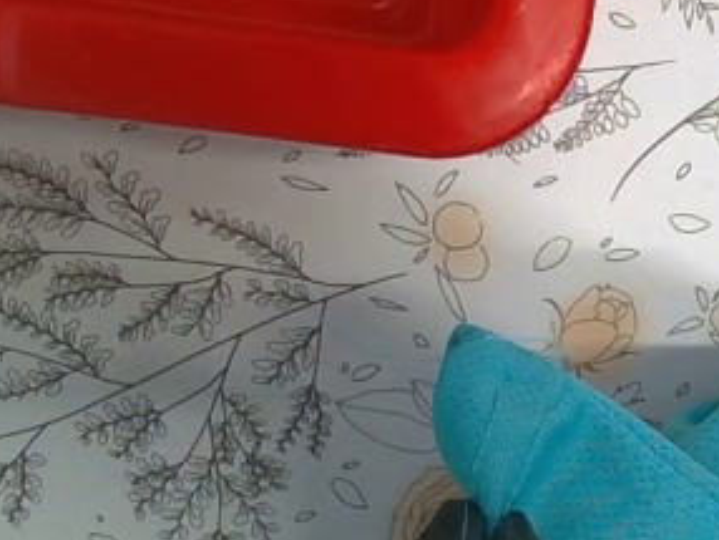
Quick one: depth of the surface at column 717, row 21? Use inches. 8.1
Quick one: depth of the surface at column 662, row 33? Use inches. 8.2
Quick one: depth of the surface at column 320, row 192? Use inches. 8.5
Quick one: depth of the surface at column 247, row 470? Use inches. 8.8
